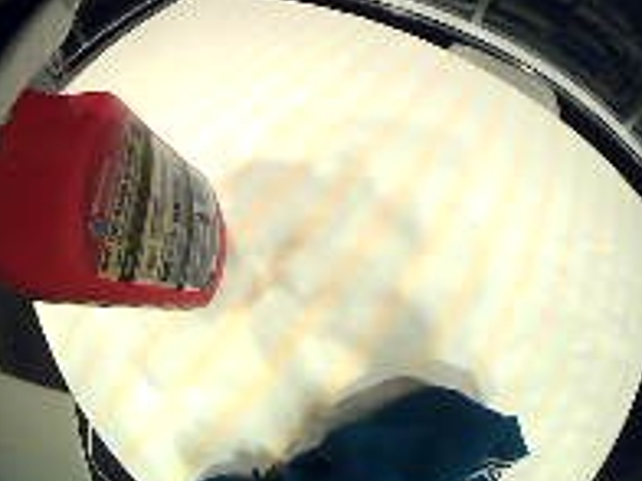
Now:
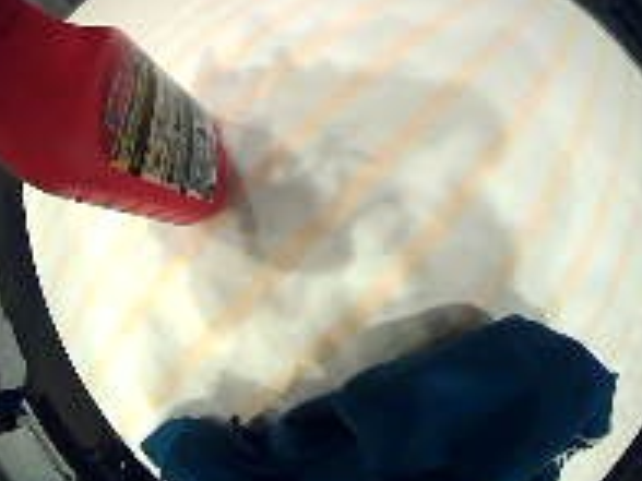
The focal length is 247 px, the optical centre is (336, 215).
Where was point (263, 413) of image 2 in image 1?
[275, 465]
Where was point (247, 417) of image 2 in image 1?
[264, 468]
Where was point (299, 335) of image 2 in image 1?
[291, 411]
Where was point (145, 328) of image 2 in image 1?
[174, 416]
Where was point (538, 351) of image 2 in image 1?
[441, 410]
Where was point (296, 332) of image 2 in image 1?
[288, 409]
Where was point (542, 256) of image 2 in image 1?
[464, 332]
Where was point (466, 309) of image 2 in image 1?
[406, 380]
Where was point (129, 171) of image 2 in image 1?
moved
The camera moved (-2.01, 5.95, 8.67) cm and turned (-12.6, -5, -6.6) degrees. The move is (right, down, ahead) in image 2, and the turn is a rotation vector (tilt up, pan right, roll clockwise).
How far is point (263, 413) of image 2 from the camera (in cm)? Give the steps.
In image 1: (275, 465)
Lens distortion: too large to triangulate
Depth ~ 15.5 cm
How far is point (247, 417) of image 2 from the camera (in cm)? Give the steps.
In image 1: (264, 468)
Lens distortion: too large to triangulate
Depth ~ 15.5 cm
